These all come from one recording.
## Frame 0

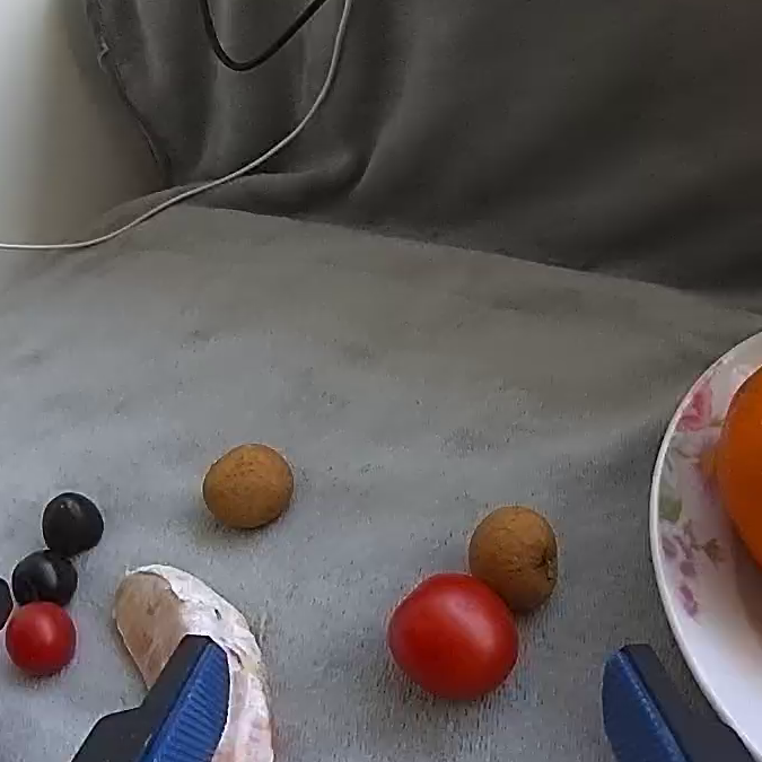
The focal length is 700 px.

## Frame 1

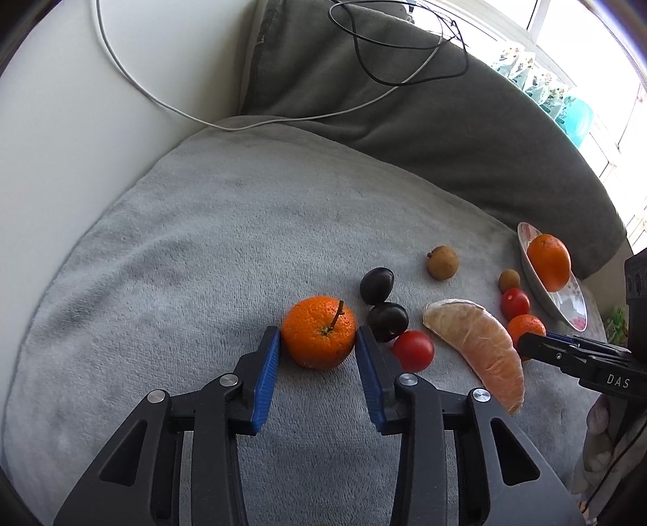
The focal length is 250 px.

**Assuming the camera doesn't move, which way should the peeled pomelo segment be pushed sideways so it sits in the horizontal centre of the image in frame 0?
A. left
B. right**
B.

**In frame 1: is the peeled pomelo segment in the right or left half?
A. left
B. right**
B.

